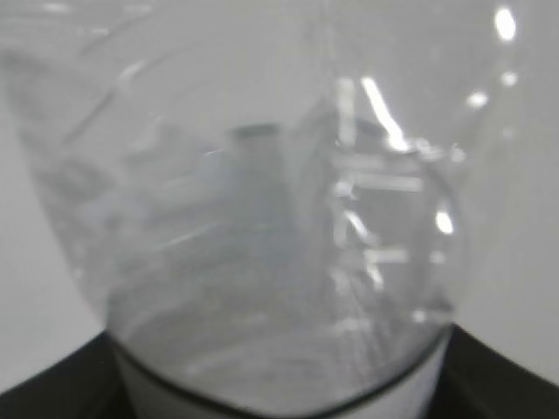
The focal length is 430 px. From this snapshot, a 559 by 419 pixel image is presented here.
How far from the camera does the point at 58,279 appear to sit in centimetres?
35.7

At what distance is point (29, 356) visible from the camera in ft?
1.052

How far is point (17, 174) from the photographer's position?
0.328 metres

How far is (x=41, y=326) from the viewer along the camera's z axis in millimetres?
335

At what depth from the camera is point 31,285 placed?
1.084 ft
